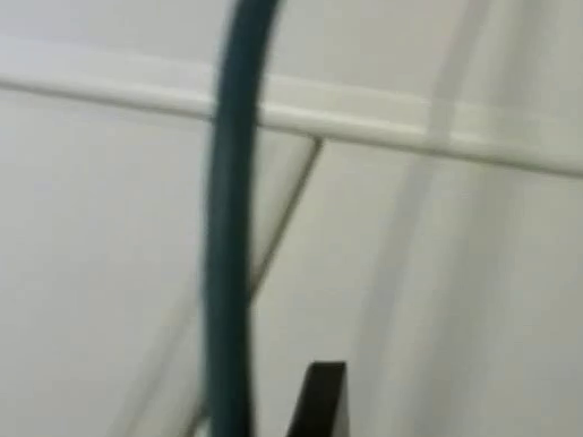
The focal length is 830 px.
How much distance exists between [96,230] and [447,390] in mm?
122

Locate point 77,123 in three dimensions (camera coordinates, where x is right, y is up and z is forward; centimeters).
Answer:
(-7.2, 3.2, 30.5)

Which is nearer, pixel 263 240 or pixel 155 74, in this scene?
pixel 263 240

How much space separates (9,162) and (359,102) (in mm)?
119

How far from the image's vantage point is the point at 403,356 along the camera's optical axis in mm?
229

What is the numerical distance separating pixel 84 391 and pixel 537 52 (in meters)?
0.199

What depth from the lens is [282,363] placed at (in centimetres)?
23.3

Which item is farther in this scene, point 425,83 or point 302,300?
point 425,83

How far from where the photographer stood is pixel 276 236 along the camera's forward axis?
0.869ft

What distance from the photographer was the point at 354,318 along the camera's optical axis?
24.0 centimetres

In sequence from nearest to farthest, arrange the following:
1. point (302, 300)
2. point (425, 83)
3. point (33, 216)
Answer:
1. point (302, 300)
2. point (33, 216)
3. point (425, 83)

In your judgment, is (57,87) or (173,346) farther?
(57,87)

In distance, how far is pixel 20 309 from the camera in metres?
0.253

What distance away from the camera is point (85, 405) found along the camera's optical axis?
0.753 ft

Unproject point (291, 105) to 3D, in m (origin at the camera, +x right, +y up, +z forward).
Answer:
(0.001, 0.039, 0.300)

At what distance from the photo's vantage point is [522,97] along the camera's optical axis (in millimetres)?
294

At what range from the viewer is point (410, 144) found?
28.6cm

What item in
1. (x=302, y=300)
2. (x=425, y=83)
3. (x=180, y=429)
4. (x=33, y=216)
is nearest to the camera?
(x=180, y=429)

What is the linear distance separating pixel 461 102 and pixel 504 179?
39 millimetres

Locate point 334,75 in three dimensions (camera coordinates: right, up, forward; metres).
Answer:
(0.017, 0.052, 0.311)

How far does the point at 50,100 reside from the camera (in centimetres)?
31.5

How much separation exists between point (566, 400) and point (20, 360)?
0.150m

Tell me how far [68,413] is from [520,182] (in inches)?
6.04
